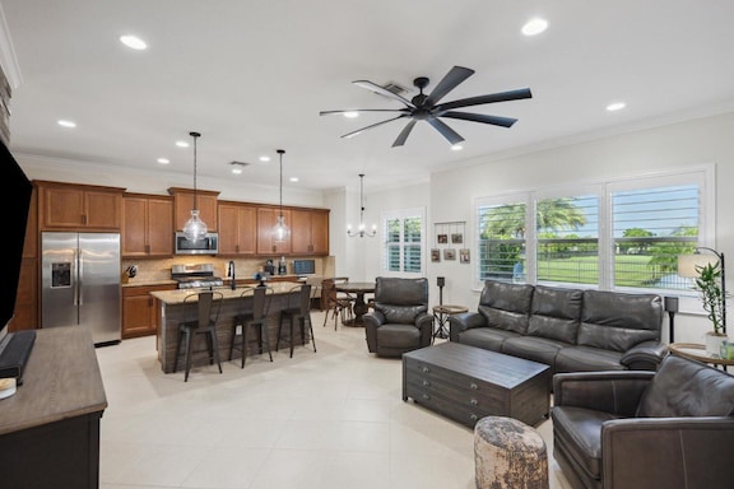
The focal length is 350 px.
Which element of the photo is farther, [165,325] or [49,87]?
[165,325]

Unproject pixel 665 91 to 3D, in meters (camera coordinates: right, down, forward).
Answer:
(2.78, -1.43, 3.24)

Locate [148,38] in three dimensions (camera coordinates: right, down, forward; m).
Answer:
(-1.49, -1.40, 2.37)

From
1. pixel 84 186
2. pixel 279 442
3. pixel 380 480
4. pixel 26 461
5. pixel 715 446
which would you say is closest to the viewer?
pixel 26 461

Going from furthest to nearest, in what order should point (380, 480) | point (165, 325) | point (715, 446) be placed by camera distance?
point (165, 325)
point (380, 480)
point (715, 446)

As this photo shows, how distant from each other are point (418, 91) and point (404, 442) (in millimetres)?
3014

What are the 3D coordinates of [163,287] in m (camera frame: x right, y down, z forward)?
(-3.59, 0.75, 6.15)

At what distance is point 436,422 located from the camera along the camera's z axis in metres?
3.12

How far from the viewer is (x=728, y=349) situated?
2.88m

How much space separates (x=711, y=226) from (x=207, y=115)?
5.40 metres

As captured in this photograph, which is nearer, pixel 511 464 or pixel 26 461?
pixel 26 461

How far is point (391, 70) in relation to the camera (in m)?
2.81

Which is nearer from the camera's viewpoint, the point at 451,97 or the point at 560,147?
the point at 451,97

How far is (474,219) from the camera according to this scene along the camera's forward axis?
5.66m

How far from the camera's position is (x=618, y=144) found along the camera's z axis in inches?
165

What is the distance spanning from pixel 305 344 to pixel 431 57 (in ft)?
14.4

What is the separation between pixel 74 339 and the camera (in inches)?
98.3

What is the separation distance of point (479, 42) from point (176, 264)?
6.39 metres

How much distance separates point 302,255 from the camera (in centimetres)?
851

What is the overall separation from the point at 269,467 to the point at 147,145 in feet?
14.7

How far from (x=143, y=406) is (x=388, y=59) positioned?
3859 millimetres

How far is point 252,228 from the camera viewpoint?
751 centimetres

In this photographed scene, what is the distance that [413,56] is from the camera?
260cm
